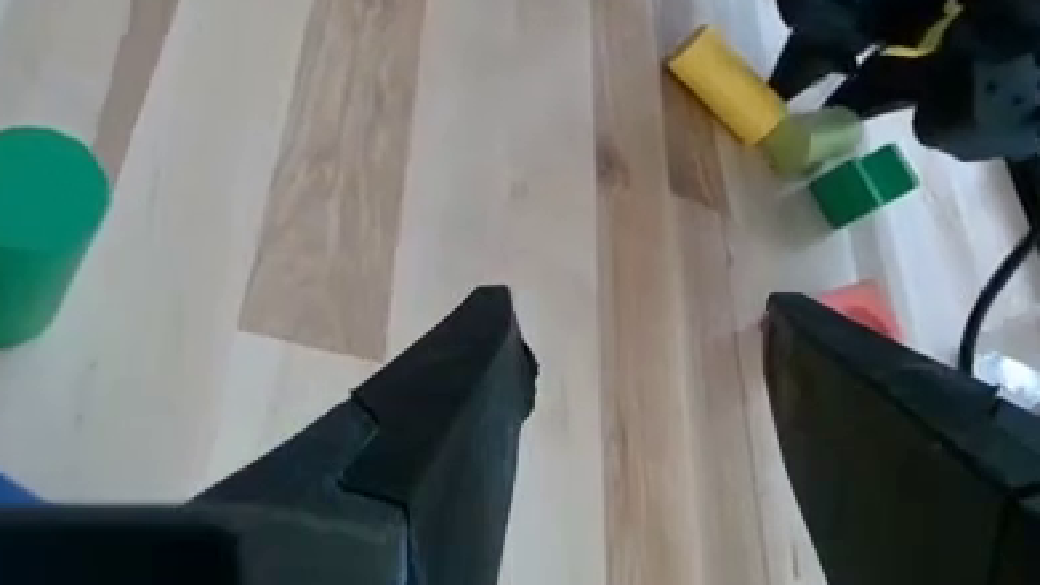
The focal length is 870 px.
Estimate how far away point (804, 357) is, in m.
0.090
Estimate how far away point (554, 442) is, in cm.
30.0
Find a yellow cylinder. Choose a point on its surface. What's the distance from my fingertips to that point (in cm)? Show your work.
Where the fingertips would meet: at (657, 322), depth ≈ 10.9 cm
Yellow cylinder: at (706, 65), depth ≈ 43.5 cm
Ahead = object depth − fingertip depth = 43.5 − 10.9 = 32.6 cm
Right of the fingertips ≈ 5.6 cm
Down from the fingertips ≈ -7.3 cm
Total distance = √(ahead² + right² + down²) = √(32.6² + 5.6² + (-7.3)²) = 33.9 cm
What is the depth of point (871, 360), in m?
0.083
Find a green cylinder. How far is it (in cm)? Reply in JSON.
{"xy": [27, 187], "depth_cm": 17.9}
